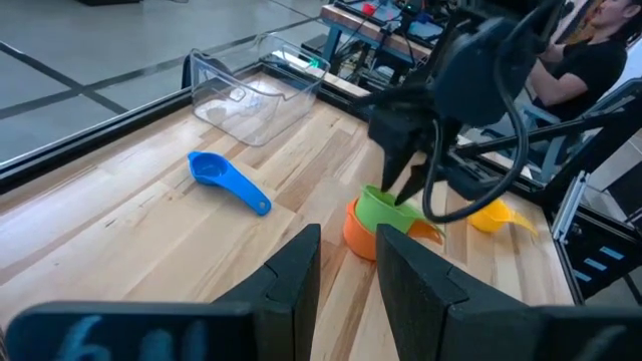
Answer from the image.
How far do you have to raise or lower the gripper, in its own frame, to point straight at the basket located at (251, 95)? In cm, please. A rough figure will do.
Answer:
up 1 cm
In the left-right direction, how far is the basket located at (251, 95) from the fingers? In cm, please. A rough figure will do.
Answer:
left 12 cm
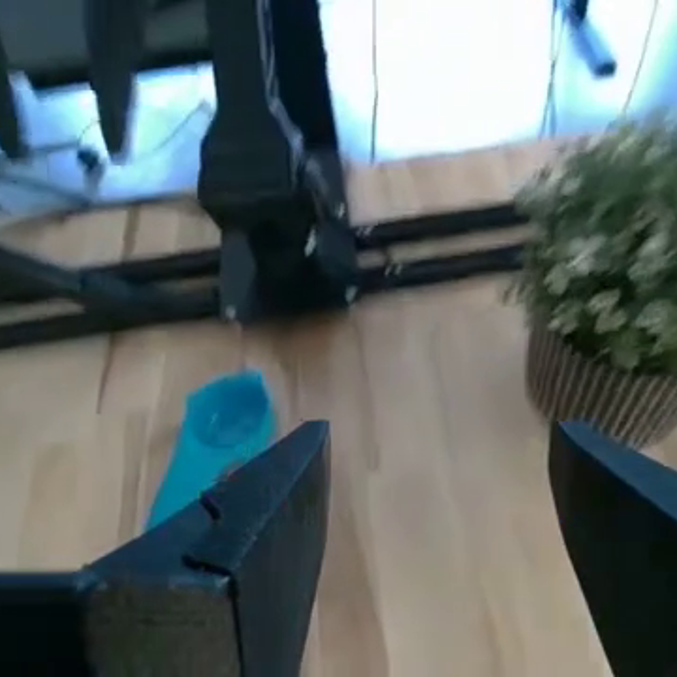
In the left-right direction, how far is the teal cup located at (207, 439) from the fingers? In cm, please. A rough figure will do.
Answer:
left 15 cm
